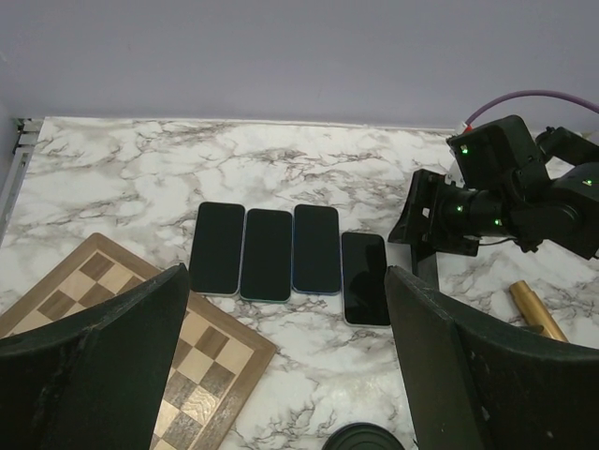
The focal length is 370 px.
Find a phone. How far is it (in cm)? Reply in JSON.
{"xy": [362, 248], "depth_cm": 56.0}
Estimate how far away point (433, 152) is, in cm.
71.4
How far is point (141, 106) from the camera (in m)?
0.626
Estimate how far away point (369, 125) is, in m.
0.725
